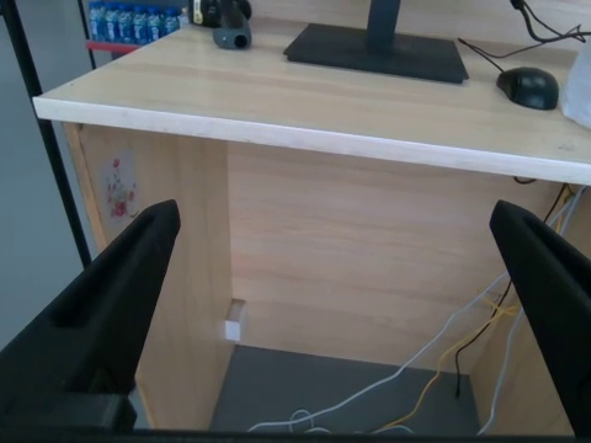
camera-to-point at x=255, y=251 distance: 102.3 cm.
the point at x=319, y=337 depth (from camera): 120.0 cm.
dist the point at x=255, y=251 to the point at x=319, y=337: 36.8 cm.
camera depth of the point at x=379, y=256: 98.7 cm.
